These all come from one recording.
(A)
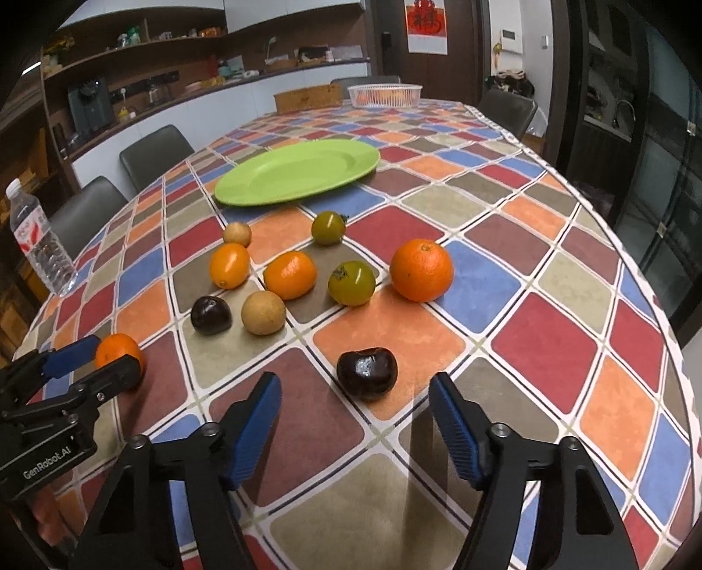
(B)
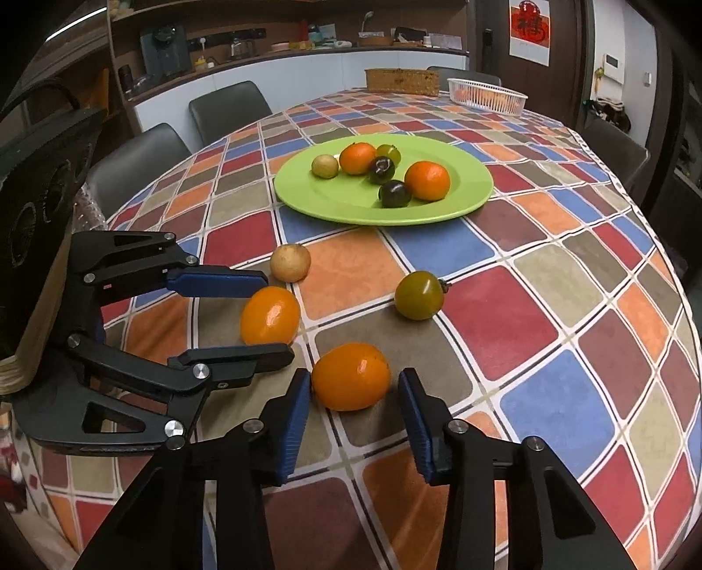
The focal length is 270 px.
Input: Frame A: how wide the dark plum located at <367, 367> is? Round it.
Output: 1 in.
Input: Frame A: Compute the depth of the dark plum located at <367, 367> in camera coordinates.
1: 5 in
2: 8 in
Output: 1
